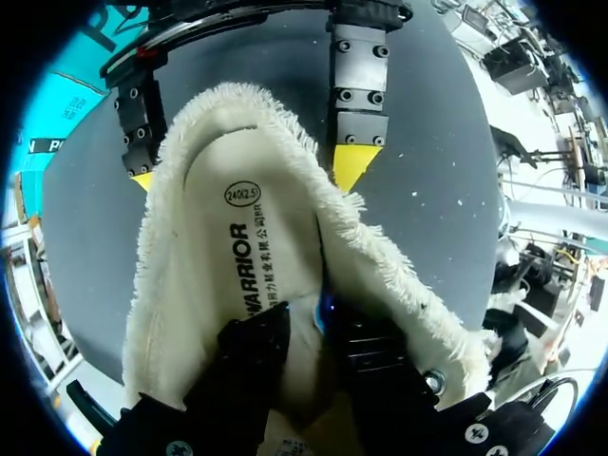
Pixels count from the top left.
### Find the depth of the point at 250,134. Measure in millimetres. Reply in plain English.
It's 84mm away.

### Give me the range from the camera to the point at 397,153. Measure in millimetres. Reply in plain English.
108mm or so.

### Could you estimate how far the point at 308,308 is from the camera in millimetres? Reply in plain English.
Estimated at 99mm.

